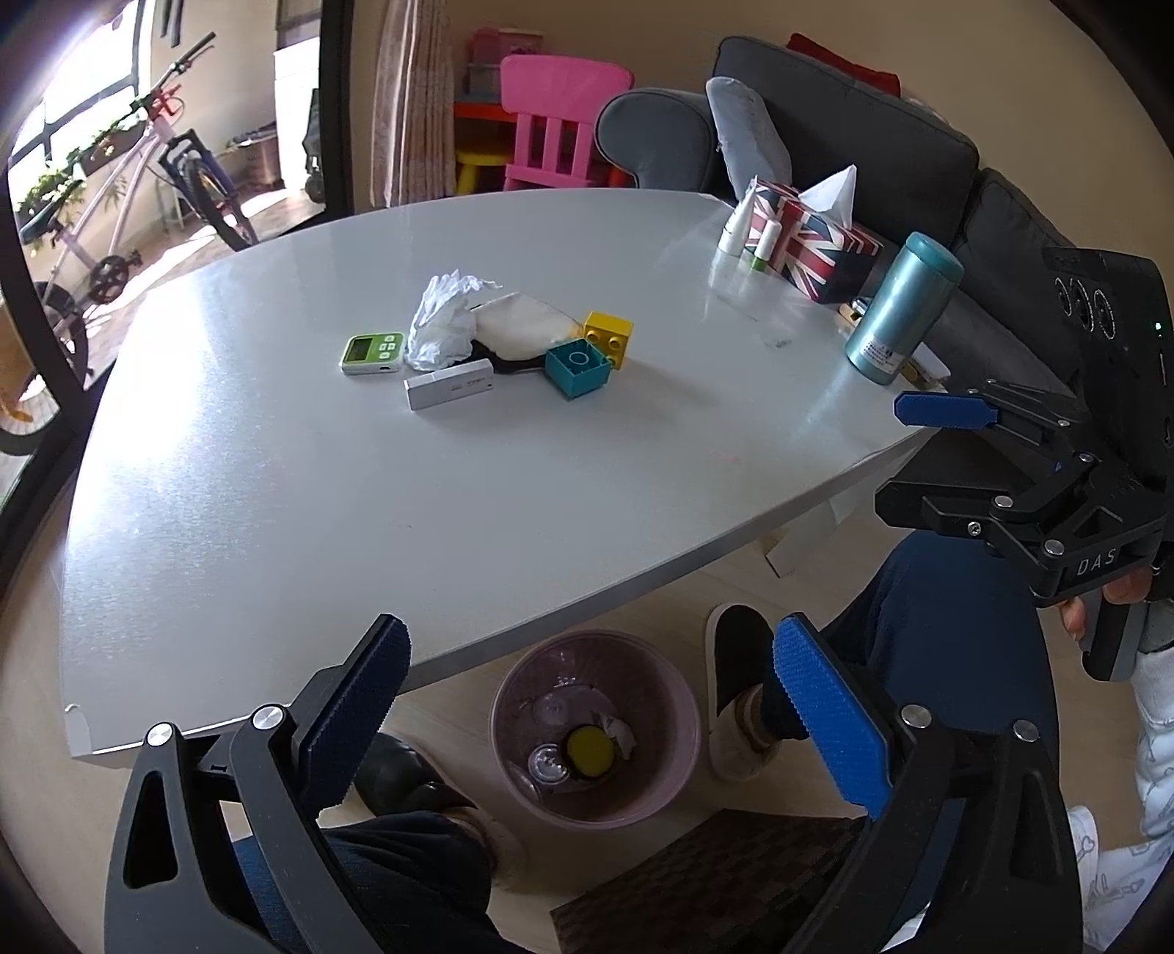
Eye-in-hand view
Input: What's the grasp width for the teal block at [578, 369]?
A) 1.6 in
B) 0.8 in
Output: A
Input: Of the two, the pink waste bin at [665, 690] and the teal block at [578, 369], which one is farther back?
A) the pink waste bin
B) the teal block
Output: A
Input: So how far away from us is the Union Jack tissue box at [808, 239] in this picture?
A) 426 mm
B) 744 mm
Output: A
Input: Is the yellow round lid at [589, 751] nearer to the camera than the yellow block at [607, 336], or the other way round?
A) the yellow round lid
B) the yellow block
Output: B
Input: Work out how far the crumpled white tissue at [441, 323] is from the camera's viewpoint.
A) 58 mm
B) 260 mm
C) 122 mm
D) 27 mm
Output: B
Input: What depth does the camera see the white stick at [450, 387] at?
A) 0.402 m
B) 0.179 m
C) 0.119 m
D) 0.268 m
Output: D
